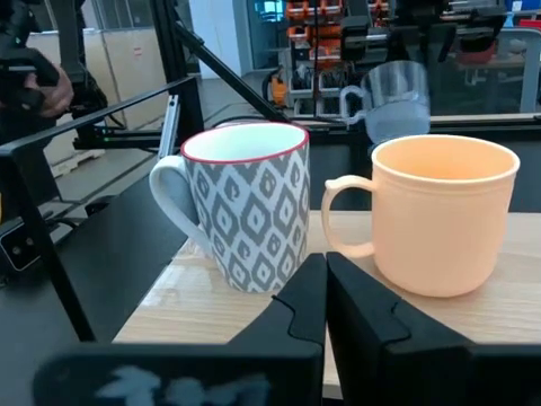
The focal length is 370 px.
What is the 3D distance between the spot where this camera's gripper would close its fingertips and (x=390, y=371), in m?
0.06

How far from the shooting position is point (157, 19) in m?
0.67

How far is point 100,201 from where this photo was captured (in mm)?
549

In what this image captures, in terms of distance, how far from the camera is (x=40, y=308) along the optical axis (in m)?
0.34

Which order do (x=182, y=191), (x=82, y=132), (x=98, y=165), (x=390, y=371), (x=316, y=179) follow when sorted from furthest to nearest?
(x=98, y=165) → (x=82, y=132) → (x=316, y=179) → (x=182, y=191) → (x=390, y=371)

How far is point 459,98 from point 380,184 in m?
1.26

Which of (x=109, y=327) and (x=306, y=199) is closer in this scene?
(x=306, y=199)

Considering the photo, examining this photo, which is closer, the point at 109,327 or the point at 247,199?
the point at 247,199

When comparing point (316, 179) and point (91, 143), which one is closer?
point (316, 179)

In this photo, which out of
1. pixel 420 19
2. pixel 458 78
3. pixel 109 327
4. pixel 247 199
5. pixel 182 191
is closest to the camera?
pixel 247 199

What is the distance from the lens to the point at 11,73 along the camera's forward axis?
42.7 centimetres

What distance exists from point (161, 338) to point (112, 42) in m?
3.83

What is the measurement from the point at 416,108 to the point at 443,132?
0.968 feet

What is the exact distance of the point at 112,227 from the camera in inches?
18.34

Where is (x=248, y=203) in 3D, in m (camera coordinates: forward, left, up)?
(0.219, 0.013, 0.000)

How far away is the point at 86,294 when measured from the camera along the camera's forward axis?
34.8 cm

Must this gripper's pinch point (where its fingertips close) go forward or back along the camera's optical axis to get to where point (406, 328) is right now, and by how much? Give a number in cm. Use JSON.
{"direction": "back", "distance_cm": 4.8}

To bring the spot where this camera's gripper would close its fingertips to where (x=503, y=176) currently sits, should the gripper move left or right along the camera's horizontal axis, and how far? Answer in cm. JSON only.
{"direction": "right", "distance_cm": 10.9}

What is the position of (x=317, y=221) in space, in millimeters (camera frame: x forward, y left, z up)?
(340, -44, -17)

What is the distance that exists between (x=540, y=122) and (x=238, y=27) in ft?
15.56

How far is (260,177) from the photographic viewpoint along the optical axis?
212mm

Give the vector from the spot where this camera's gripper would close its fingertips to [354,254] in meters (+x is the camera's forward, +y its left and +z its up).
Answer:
(0.148, -0.044, -0.017)

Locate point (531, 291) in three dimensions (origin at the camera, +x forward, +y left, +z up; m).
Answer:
(0.232, -0.173, -0.059)

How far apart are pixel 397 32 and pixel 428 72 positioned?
0.06 meters

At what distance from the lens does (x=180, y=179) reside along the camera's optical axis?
0.833 feet

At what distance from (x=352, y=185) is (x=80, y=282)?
0.952 feet

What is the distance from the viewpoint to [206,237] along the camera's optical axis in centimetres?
25.6
